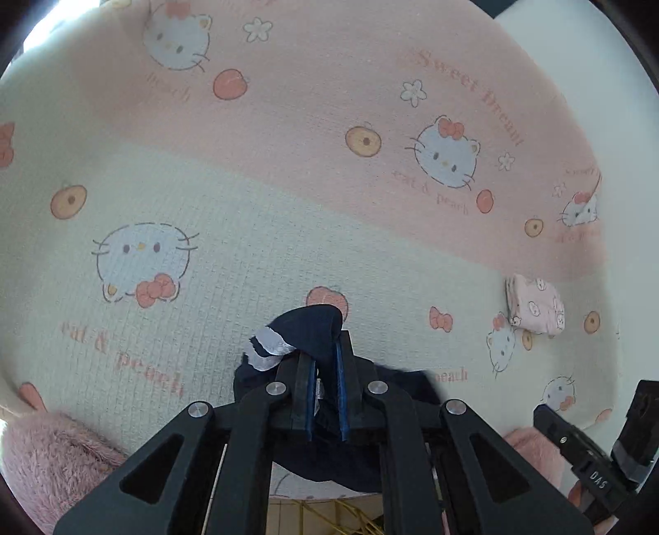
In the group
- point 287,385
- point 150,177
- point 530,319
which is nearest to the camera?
point 287,385

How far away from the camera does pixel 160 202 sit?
257mm

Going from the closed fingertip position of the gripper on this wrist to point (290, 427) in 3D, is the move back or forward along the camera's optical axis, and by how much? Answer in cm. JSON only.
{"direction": "back", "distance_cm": 5.8}

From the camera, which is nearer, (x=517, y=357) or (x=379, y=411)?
(x=379, y=411)

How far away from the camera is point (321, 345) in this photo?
0.379 feet

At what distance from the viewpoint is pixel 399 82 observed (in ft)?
1.02

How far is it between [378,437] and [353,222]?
30.5cm

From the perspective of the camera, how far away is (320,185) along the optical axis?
1.152 ft

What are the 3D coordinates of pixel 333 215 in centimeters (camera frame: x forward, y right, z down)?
(34.1, 0.8, -7.7)

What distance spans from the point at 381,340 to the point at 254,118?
363 mm

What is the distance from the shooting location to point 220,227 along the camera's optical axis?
0.906 feet

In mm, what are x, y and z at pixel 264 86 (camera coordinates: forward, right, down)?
(296, -94, -277)

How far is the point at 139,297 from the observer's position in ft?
0.69

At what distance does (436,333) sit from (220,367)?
0.28 meters

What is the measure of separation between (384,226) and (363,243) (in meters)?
0.05

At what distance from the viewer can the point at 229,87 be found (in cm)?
28.3

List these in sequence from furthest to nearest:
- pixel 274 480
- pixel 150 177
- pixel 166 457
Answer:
pixel 150 177
pixel 274 480
pixel 166 457

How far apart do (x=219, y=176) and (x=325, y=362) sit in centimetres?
29.1

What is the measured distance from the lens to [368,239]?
1.146 feet

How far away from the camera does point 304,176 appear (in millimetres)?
346

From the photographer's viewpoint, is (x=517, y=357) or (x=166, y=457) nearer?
(x=166, y=457)

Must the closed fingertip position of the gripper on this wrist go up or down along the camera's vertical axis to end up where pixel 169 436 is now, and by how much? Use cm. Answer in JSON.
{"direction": "down", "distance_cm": 1.9}

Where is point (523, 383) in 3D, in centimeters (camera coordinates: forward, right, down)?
(36.8, 40.7, 23.2)

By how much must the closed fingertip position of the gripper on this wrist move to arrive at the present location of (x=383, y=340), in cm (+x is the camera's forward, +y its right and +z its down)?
(16.7, 7.0, 4.9)

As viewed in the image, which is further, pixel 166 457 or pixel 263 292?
pixel 263 292

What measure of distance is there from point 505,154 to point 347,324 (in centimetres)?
48.7

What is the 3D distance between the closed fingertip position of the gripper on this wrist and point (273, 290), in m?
0.15
